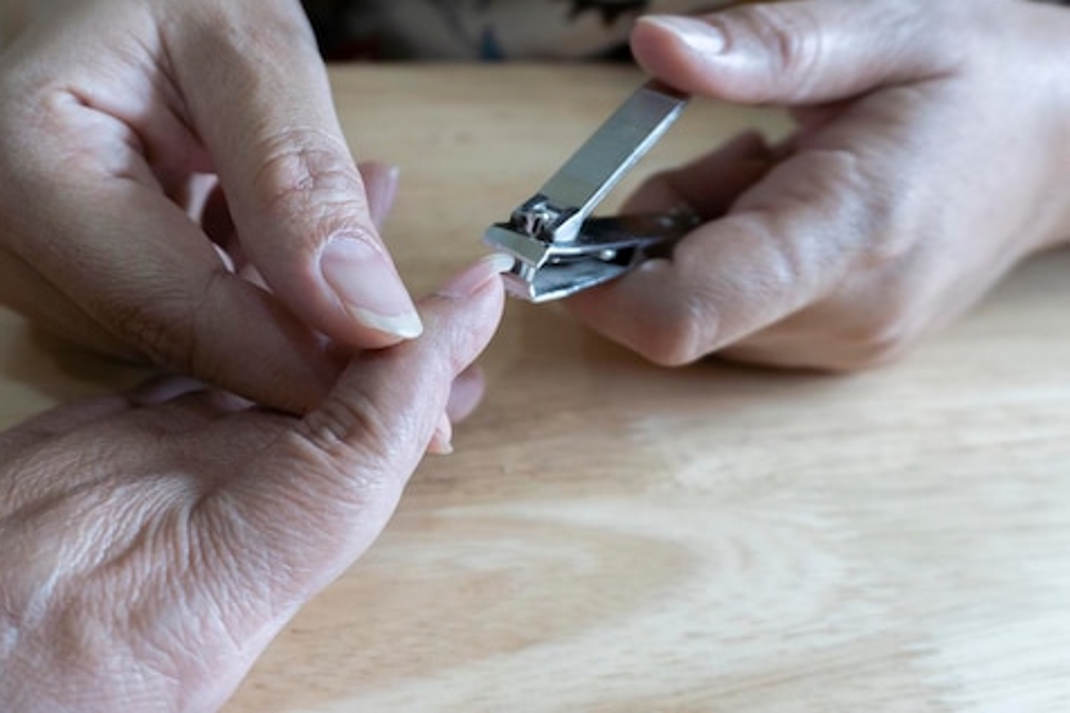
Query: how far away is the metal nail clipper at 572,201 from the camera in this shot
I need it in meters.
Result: 0.316 m.
